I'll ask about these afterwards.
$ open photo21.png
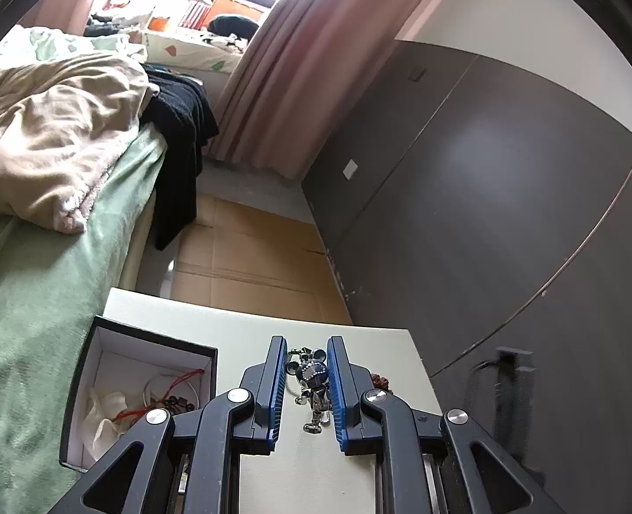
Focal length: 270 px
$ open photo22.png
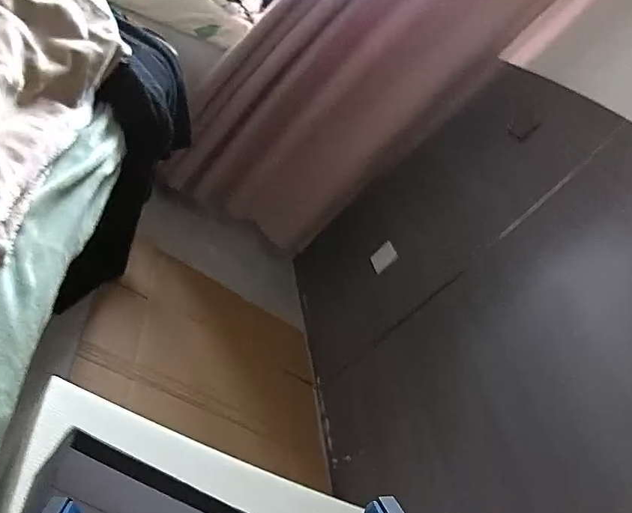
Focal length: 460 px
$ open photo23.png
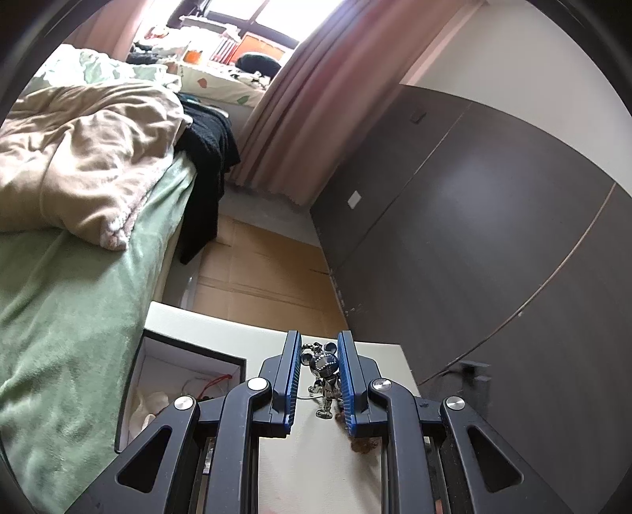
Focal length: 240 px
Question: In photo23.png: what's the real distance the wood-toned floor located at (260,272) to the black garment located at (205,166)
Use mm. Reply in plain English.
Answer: Somewhere around 558mm.

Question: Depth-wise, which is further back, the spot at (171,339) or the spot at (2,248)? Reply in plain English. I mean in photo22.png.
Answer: Farther: the spot at (171,339)

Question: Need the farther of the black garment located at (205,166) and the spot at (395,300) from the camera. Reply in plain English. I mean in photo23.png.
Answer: The spot at (395,300) sits farther back.

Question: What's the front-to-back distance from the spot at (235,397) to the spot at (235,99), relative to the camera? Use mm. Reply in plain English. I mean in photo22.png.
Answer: By about 348mm.

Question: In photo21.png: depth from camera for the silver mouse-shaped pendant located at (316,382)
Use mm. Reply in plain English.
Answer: Approximately 109mm.

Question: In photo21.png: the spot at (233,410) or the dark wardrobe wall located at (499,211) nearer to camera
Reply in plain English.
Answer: The closer one is the spot at (233,410).

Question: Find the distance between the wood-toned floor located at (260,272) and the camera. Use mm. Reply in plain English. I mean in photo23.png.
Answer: Somewhere near 1065mm.

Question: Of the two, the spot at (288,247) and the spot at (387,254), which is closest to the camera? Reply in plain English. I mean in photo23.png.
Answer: The spot at (387,254) is in front.

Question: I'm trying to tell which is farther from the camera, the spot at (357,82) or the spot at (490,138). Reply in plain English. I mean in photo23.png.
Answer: I'd go with the spot at (357,82).

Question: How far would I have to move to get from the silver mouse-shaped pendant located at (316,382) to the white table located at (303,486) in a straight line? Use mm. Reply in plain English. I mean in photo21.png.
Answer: They're about 169mm apart.

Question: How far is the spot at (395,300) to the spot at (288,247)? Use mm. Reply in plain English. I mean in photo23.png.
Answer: My estimate is 659mm.

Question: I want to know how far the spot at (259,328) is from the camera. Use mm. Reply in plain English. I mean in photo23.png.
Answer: Estimated at 318mm.

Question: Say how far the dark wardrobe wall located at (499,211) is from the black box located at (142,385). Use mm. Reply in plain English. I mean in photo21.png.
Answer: Around 846mm, point to point.

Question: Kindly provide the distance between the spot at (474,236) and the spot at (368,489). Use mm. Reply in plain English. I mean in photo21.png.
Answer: Straight line: 709mm.

